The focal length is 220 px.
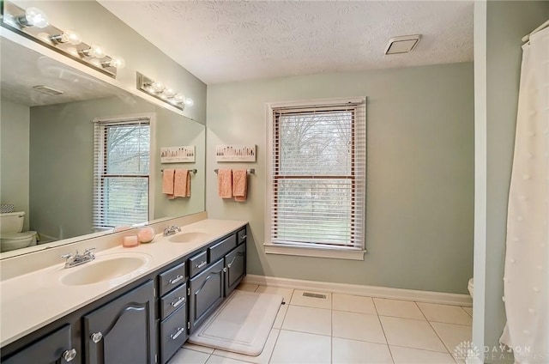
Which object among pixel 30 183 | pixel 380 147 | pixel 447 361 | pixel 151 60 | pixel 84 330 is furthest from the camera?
pixel 380 147

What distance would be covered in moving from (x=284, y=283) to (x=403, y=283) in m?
1.27

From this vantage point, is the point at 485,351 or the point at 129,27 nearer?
the point at 485,351

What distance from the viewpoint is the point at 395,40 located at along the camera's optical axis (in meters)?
1.85

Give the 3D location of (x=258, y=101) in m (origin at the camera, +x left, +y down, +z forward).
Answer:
(0.19, -0.95, 2.62)

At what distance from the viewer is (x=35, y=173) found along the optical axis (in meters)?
1.29

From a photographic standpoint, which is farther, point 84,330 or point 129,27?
point 129,27

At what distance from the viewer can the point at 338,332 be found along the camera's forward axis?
183 cm

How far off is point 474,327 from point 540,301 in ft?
1.53

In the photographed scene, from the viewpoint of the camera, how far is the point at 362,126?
236 cm

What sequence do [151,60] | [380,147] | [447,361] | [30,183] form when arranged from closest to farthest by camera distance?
[30,183] < [447,361] < [151,60] < [380,147]

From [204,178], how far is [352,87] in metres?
2.01

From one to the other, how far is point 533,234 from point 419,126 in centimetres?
133

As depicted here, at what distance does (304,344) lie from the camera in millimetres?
1685

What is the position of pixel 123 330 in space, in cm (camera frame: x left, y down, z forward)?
(75, 74, 111)

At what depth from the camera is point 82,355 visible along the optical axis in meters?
0.94

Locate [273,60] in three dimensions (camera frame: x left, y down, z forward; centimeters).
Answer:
(1, -121, 222)

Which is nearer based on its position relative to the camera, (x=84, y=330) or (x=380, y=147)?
(x=84, y=330)

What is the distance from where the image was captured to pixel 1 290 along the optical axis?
1009mm

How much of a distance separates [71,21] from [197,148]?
4.67 ft

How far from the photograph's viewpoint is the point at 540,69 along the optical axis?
1196mm

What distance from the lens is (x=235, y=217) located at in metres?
2.71

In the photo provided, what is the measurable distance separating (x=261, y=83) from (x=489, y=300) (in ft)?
8.92
